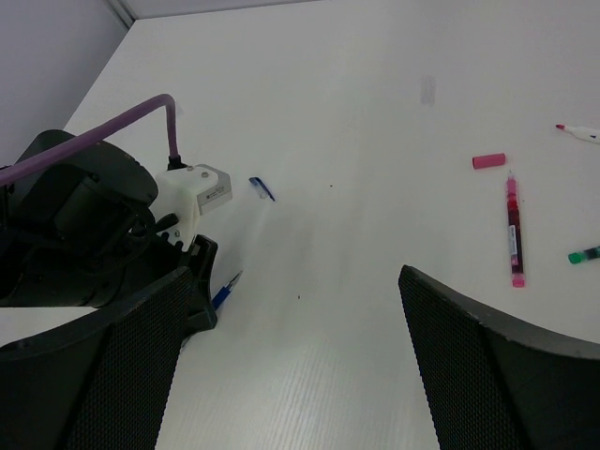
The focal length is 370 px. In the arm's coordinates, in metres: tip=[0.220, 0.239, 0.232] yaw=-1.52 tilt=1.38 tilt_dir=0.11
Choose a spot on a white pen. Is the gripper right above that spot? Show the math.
White pen: pixel (581, 132)
Where the gripper would land: (369, 361)
Offset right in the image ≈ 0.237 m
Offset up in the image ≈ 0.208 m
Image right, in the arm's axes = (cos(yaw), sin(yaw)) = (cos(-1.52), sin(-1.52)) = (0.051, -0.999)
Image up, in the arm's axes = (-sin(yaw), cos(yaw)) = (0.999, 0.051)
Move = offset right × image right + offset up × image up = 0.237 × (0.051, -0.999) + 0.208 × (0.999, 0.051) = (0.220, -0.226) m
Target = tip + move = (0.220, 0.239) + (0.220, -0.226) = (0.440, 0.013) m
Length of the move = √(0.220² + (-0.226)²) = 0.315 m
Lined up (within 0.02 m)? 0.315 ≥ 0.02, so no
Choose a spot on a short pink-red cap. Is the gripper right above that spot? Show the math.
Short pink-red cap: pixel (488, 159)
Where the gripper would land: (369, 361)
Offset right in the image ≈ 0.145 m
Offset up in the image ≈ 0.192 m
Image right, in the arm's axes = (cos(yaw), sin(yaw)) = (cos(-1.52), sin(-1.52)) = (0.051, -0.999)
Image up, in the arm's axes = (-sin(yaw), cos(yaw)) = (0.999, 0.051)
Move = offset right × image right + offset up × image up = 0.145 × (0.051, -0.999) + 0.192 × (0.999, 0.051) = (0.199, -0.135) m
Target = tip + move = (0.220, 0.239) + (0.199, -0.135) = (0.419, 0.104) m
Length of the move = √(0.199² + (-0.135)²) = 0.240 m
Lined up (within 0.02 m)? 0.240 ≥ 0.02, so no
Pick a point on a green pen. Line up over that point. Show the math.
Green pen: pixel (587, 254)
Where the gripper would land: (369, 361)
Offset right in the image ≈ 0.198 m
Offset up in the image ≈ 0.077 m
Image right, in the arm's axes = (cos(yaw), sin(yaw)) = (cos(-1.52), sin(-1.52)) = (0.051, -0.999)
Image up, in the arm's axes = (-sin(yaw), cos(yaw)) = (0.999, 0.051)
Move = offset right × image right + offset up × image up = 0.198 × (0.051, -0.999) + 0.077 × (0.999, 0.051) = (0.087, -0.194) m
Target = tip + move = (0.220, 0.239) + (0.087, -0.194) = (0.307, 0.045) m
Length of the move = √(0.087² + (-0.194)²) = 0.213 m
Lined up before the move (within 0.02 m)? 0.213 ≥ 0.02, so no
